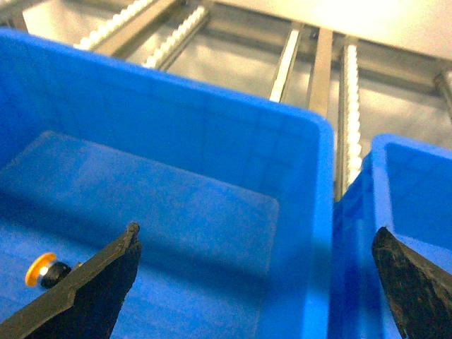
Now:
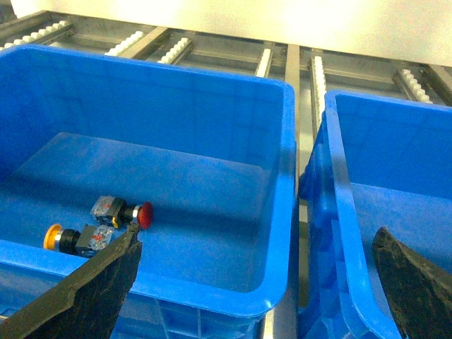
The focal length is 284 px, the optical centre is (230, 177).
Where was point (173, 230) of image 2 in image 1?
[167, 279]
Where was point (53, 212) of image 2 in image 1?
[31, 243]
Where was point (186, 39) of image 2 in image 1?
[202, 10]
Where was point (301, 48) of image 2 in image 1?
[334, 34]
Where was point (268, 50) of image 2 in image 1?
[296, 33]
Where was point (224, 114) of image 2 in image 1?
[240, 141]
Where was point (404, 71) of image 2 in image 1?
[448, 74]
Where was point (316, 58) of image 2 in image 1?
[350, 48]
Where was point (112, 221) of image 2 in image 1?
hidden
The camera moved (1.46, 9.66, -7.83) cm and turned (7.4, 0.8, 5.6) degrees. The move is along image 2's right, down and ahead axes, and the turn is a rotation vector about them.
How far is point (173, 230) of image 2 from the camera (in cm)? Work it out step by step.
Same point in image 1: (167, 279)
Lens distortion: small
Corrected for the turn = (167, 279) rotated by (-7.4, -0.8, -5.6) degrees = (172, 329)
Shift in y = 329 - 230 = 99 px
Pixels from centre = 329 - 177 = 152 px
Depth = (focal length * move down - pixels from centre * move ahead) / shift = (284 * 9.66 - 152 * (-7.83)) / 99 = (2743.44 - (-1190.16)) / 99 = 3933.6 / 99 = 39.7 cm
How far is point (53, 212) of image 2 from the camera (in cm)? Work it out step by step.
Same point in image 1: (31, 243)
Lens distortion: small
Corrected for the turn = (31, 243) rotated by (-7.4, -0.8, -5.6) degrees = (26, 305)
Shift in y = 305 - 212 = 93 px
Pixels from centre = 305 - 177 = 128 px
Depth = (focal length * move down - pixels from centre * move ahead) / shift = (284 * 9.66 - 128 * (-7.83)) / 93 = (2743.44 - (-1002.24)) / 93 = 3745.68 / 93 = 40.3 cm
